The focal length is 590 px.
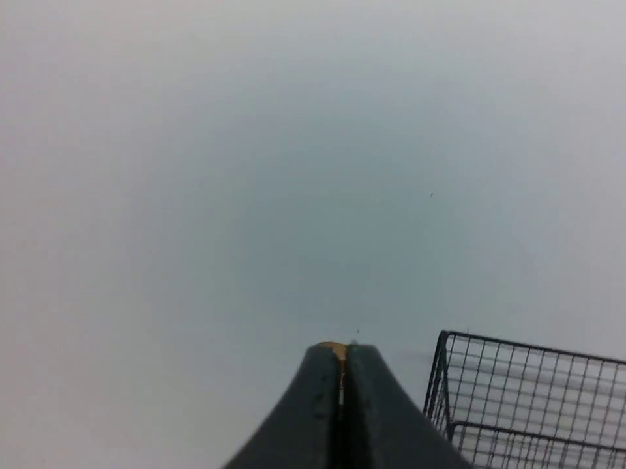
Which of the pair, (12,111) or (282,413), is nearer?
(282,413)

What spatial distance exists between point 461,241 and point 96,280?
33.4 centimetres

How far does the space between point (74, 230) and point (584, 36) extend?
47.2 cm

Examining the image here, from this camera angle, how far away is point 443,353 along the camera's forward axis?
52.4cm

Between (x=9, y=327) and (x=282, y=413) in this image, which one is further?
(x=9, y=327)

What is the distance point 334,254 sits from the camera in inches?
20.88

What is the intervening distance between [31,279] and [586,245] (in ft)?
1.645

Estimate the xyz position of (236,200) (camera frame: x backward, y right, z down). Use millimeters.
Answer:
(-527, -68, -31)

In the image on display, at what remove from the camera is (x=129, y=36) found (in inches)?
20.04

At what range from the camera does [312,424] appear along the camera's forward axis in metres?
0.084

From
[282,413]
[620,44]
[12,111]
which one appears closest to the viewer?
[282,413]

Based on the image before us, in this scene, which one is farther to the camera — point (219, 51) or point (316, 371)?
point (219, 51)

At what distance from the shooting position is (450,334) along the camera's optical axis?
1.738 ft

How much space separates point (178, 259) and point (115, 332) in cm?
9.4

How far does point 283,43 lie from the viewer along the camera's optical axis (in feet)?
1.649

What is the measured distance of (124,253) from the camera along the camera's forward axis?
541 millimetres

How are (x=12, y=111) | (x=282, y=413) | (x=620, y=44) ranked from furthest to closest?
1. (x=12, y=111)
2. (x=620, y=44)
3. (x=282, y=413)

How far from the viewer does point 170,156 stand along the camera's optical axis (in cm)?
52.4

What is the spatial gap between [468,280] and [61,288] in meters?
0.372

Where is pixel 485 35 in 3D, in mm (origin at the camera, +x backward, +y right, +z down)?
(-491, 144, -166)

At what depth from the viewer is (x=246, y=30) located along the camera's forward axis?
0.503 m

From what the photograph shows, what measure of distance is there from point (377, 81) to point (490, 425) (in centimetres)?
33.3

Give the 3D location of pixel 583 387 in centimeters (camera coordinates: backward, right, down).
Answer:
(-53.6, 24.9, 14.1)
